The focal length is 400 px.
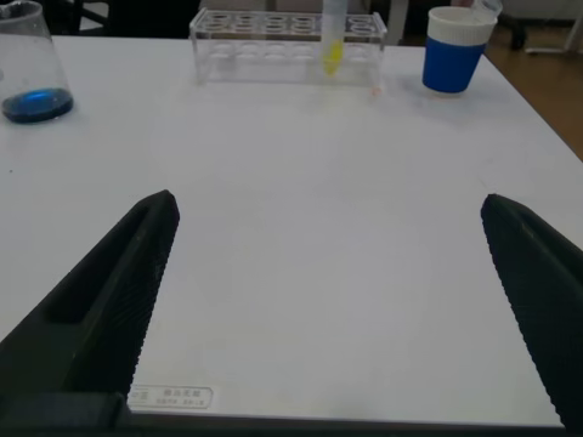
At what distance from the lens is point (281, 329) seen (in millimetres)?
255

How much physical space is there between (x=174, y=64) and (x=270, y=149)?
26.4cm

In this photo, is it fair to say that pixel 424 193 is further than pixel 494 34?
No

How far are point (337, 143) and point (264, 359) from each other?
0.831 feet

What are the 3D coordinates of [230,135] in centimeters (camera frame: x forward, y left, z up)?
(43.0, 6.6, 9.0)

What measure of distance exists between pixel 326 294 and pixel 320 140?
0.661ft

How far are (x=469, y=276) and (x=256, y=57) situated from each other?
377mm

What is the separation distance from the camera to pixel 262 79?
0.528m

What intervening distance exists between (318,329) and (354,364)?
0.104 feet

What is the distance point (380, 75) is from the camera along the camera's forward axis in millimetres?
547

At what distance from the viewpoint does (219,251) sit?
0.304 metres

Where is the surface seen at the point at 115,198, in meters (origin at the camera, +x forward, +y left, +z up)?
(0.350, 0.154, 0.018)

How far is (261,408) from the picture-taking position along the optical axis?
0.217 metres

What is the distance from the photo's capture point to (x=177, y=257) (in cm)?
30.0

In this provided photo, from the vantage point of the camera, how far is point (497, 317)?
26.2cm

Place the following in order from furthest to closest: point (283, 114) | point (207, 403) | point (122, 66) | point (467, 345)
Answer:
point (122, 66) > point (283, 114) > point (467, 345) > point (207, 403)

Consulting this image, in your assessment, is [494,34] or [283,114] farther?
[494,34]

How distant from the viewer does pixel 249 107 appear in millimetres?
475

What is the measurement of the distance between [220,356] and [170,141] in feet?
0.842

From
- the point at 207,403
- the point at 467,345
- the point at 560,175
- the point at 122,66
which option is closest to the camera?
the point at 207,403

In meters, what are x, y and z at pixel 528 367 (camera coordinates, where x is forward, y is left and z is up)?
(0.236, -0.146, -0.092)

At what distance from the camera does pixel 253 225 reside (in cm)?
32.7

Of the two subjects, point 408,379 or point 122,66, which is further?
point 122,66
